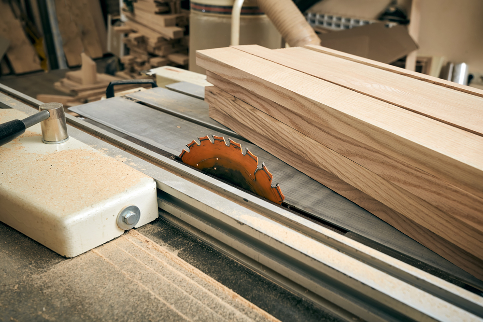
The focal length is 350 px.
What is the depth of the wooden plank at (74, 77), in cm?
449.2
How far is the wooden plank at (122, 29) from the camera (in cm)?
491.4
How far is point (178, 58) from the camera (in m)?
4.523
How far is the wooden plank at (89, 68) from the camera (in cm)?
423.8
